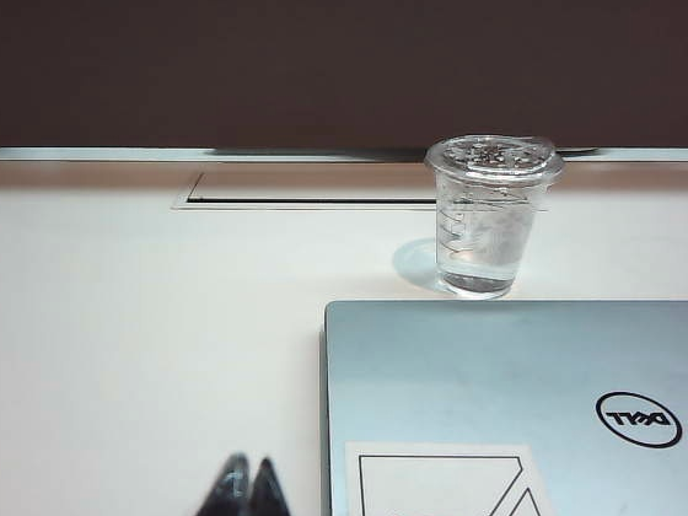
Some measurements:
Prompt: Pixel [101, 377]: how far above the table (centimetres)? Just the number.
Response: 0.0

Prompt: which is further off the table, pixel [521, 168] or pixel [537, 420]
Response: pixel [521, 168]

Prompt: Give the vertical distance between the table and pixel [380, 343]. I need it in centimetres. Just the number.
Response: 1.8

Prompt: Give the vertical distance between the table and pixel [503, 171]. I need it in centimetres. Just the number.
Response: 10.5

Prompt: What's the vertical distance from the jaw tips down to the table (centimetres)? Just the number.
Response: 15.8

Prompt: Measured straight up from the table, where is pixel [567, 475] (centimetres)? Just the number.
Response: 1.8

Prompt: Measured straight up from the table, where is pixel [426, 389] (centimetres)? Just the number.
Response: 1.8

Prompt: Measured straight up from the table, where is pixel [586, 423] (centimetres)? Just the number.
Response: 1.8

